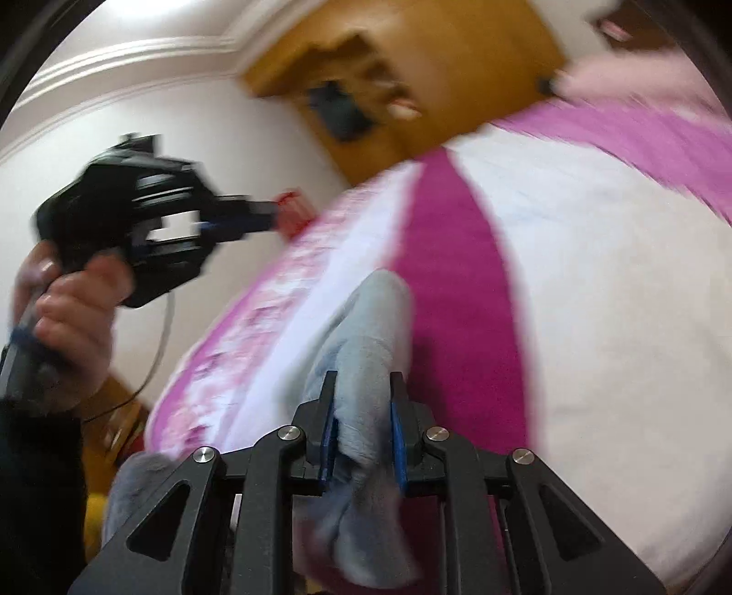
camera range to the surface at (x=419, y=70)	187cm
the surface at (x=178, y=116) depth (from camera)	167cm
the surface at (x=245, y=406) observed depth	36cm
sensor-to-surface at (x=487, y=96) distance	183cm
